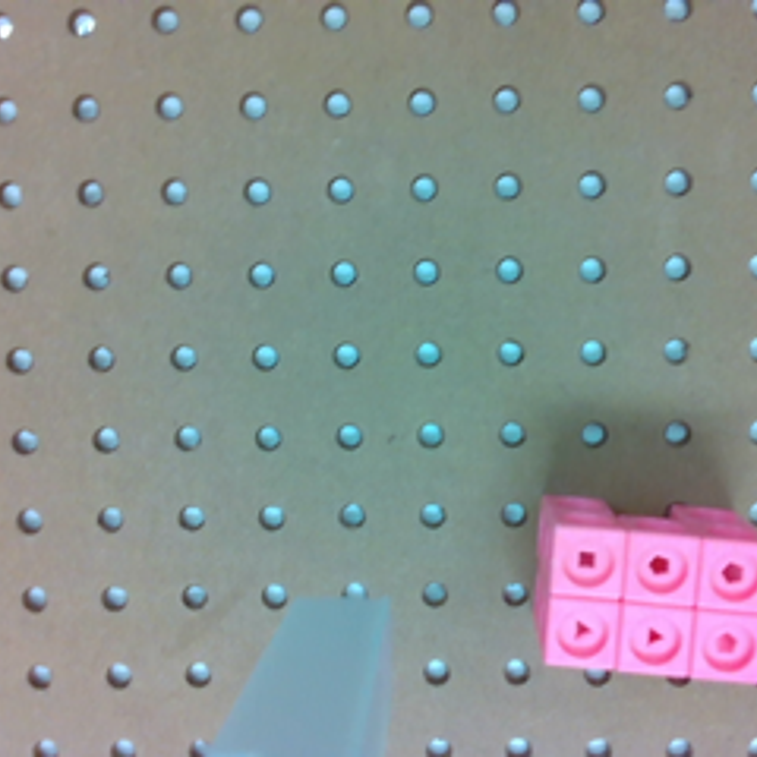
What's the pink block located at (654, 632)'s width? Answer in millimetres. Approx. 17 mm.
